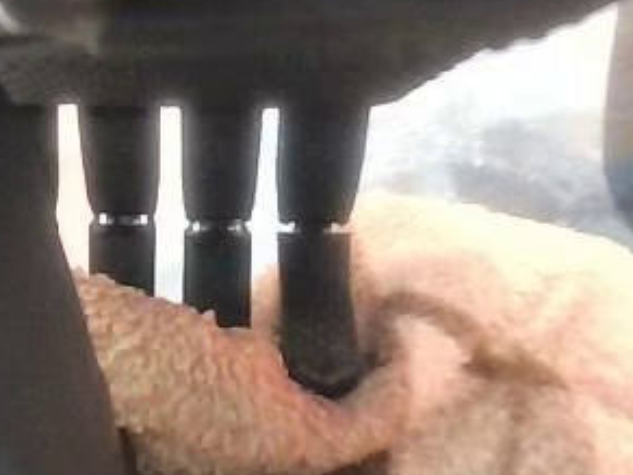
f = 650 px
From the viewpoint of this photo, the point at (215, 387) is 8 cm away.
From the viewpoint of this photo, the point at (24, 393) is 6 cm away.
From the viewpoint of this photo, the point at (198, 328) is 9 cm away.
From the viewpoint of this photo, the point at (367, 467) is 9 cm away.
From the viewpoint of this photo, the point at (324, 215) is 11 cm away.
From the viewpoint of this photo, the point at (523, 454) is 9 cm away.
